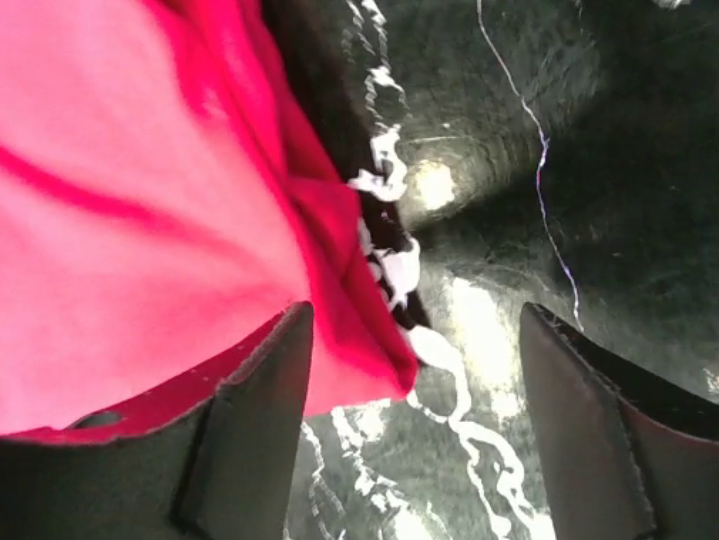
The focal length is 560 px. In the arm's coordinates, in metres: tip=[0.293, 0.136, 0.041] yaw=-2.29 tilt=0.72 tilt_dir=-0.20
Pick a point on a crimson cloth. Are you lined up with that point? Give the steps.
Crimson cloth: pixel (190, 250)
Where the gripper would land if lowered straight down: (452, 285)
Gap right in the image ~ -0.082 m
Gap up in the image ~ 0.010 m
Image right, in the arm's axes = (cos(yaw), sin(yaw)) = (cos(-2.29), sin(-2.29)) = (-0.659, -0.752)
Image up, in the arm's axes = (-sin(yaw), cos(yaw)) = (0.752, -0.659)
Move = gap right * image right + gap up * image up = -0.082 * (-0.659, -0.752) + 0.010 * (0.752, -0.659) = (0.062, 0.055) m
New position = tip + move = (0.293, 0.136) + (0.062, 0.055) = (0.355, 0.191) m
Distance to move = sqrt(0.062**2 + 0.055**2) = 0.083 m
Lined up (within 0.02 m)? 0.083 >= 0.02, so no
